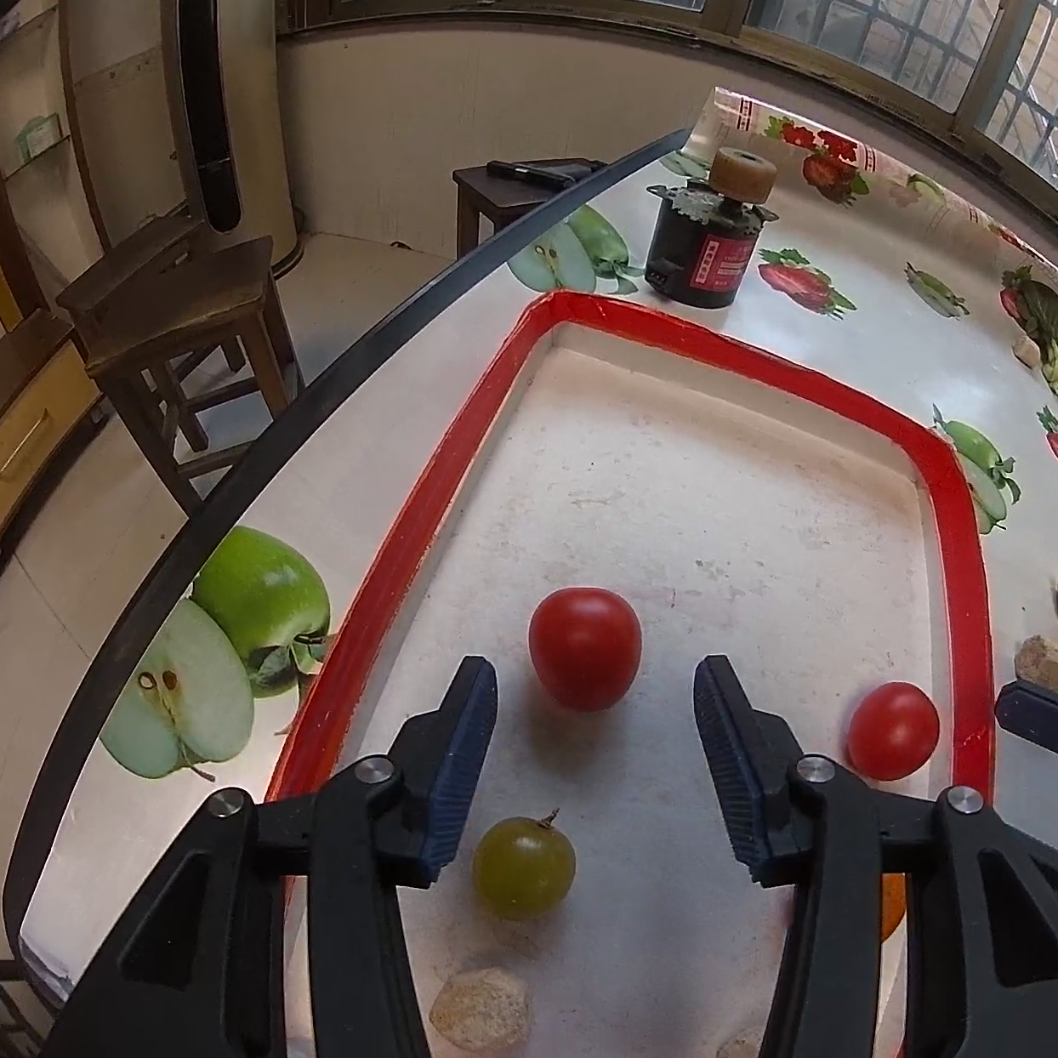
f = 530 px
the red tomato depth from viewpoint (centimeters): 13.2
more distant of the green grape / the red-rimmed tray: red-rimmed tray
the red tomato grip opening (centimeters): 3.0
